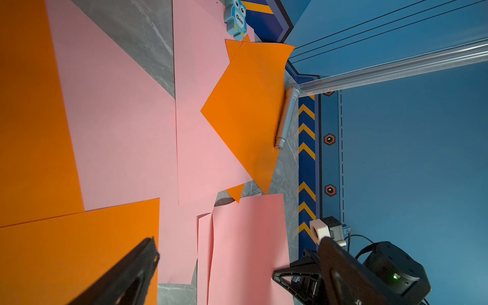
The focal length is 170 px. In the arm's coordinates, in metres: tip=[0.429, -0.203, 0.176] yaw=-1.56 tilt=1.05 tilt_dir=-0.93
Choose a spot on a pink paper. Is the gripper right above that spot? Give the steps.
Pink paper: at (243, 231)
Where the gripper would land: (120, 206)
Offset right in the picture ≈ 0.233 m
Offset up in the picture ≈ -0.095 m
Picture right, in the arm's axes = (cos(yaw), sin(yaw)) = (cos(-1.56), sin(-1.56)) = (0.011, -1.000)
Picture up, in the arm's axes = (-sin(yaw), cos(yaw)) = (1.000, 0.011)
Move = offset right · picture right + offset up · picture up = 0.233 · (0.011, -1.000) + (-0.095) · (1.000, 0.011) = (-0.092, -0.234) m
New position = tip + move = (0.429, -0.203) + (-0.092, -0.234) = (0.337, -0.437) m
Length of the move = √((-0.092)² + (-0.234)²) = 0.251 m
Lined up (within 0.02 m)? 0.251 ≥ 0.02, so no
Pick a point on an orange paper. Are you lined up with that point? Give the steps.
Orange paper: at (241, 110)
Where the gripper would land: (120, 206)
Offset right in the picture ≈ 0.224 m
Offset up in the picture ≈ 0.151 m
Picture right, in the arm's axes = (cos(yaw), sin(yaw)) = (cos(-1.56), sin(-1.56)) = (0.011, -1.000)
Picture up, in the arm's axes = (-sin(yaw), cos(yaw)) = (1.000, 0.011)
Move = offset right · picture right + offset up · picture up = 0.224 · (0.011, -1.000) + 0.151 · (1.000, 0.011) = (0.153, -0.222) m
New position = tip + move = (0.429, -0.203) + (0.153, -0.222) = (0.582, -0.425) m
Length of the move = √(0.153² + (-0.222)²) = 0.270 m
Lined up (within 0.02 m)? 0.270 ≥ 0.02, so no
